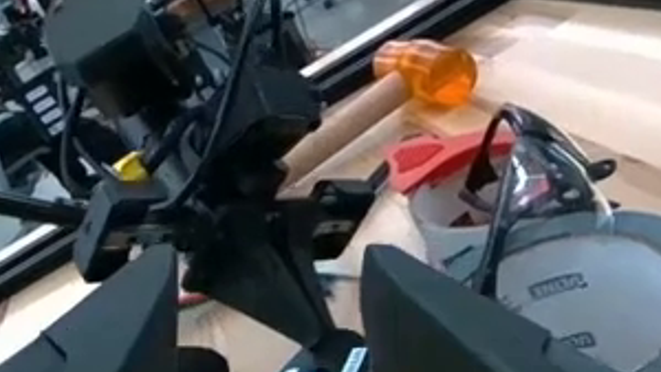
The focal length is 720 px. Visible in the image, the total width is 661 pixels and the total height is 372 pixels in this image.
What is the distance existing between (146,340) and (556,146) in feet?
0.805

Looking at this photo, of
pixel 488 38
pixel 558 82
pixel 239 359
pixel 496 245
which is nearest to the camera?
pixel 496 245

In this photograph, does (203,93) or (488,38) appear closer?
(203,93)

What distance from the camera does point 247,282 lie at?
0.366 m

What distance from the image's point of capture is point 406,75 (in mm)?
627

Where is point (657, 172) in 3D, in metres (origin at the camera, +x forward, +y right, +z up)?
(0.421, 0.173, 0.008)

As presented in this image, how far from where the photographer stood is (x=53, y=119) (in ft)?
7.757

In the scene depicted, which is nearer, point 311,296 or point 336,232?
point 311,296

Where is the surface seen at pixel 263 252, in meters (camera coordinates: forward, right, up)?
(0.362, -0.035, -0.033)

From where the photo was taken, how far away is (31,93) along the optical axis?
2277mm

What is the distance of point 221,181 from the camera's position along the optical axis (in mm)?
375

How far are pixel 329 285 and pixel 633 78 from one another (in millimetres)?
250

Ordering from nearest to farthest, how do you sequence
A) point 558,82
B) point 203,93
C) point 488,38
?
point 203,93 < point 558,82 < point 488,38

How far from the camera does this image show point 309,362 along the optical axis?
34.8 cm

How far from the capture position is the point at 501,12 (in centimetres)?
75.6

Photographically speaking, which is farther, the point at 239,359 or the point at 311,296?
the point at 239,359

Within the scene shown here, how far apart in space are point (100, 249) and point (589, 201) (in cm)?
21.2

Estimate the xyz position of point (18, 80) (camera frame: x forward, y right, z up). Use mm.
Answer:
(2239, -1038, 353)

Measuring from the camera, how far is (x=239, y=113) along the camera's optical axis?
36.7cm

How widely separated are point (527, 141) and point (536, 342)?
0.223m

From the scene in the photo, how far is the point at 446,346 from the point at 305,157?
53.6 centimetres

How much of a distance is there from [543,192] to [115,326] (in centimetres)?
23.8

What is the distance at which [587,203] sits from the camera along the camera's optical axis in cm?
28.8
